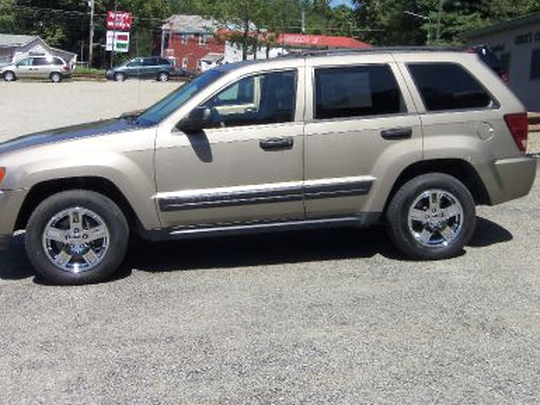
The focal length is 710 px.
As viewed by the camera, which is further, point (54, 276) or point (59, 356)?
point (54, 276)

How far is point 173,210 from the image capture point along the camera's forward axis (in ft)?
18.8

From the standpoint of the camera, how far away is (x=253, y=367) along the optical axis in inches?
164

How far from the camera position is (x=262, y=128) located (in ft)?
19.1

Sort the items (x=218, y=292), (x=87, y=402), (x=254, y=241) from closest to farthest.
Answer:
(x=87, y=402) < (x=218, y=292) < (x=254, y=241)

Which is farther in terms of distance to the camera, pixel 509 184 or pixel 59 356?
pixel 509 184

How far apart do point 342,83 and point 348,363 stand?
8.78ft

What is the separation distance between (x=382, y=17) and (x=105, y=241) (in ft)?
179

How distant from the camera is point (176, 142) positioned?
18.6 ft

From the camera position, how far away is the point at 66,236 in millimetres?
5705

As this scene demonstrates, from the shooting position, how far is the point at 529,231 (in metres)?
7.00

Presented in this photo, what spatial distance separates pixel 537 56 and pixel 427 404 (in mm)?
23845

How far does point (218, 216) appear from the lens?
5.79 metres

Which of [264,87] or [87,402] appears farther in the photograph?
[264,87]

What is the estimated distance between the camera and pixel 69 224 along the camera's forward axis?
5.73 meters

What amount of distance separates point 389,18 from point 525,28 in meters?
25.6

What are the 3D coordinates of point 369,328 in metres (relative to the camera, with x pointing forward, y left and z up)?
(4.65, -0.65, -0.82)

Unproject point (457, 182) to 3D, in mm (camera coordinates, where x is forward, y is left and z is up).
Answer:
(6036, -1613, 168)

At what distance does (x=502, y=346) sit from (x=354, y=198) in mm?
1990

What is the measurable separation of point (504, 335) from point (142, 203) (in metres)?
2.89

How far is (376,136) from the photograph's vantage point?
591cm

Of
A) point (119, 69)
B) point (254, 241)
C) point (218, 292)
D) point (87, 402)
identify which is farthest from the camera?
point (119, 69)

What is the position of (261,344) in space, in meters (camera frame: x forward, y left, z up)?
(4.48, 0.05, -0.87)
